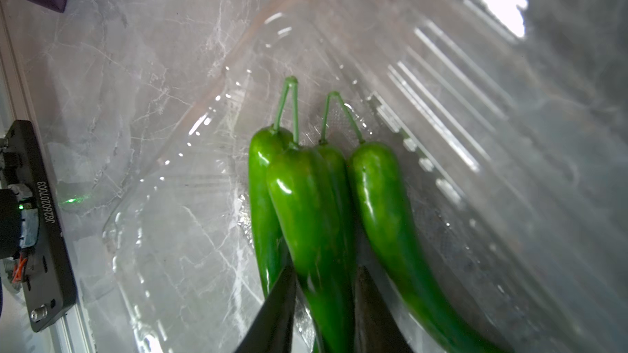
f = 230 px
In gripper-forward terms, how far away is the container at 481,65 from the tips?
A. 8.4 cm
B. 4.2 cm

B.

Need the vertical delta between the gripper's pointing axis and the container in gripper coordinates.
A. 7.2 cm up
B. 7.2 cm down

A.

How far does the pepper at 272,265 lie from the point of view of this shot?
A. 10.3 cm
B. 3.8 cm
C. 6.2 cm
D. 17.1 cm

A.

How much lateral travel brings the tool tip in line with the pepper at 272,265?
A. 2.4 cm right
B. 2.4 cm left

B.

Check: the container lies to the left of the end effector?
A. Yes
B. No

B.

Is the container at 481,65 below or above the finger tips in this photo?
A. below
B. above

B.

